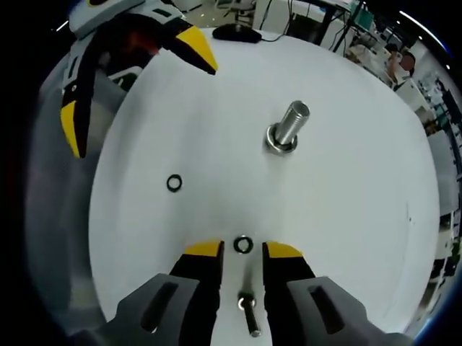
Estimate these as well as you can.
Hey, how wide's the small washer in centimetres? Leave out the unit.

1.9

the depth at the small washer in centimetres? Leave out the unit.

13.9

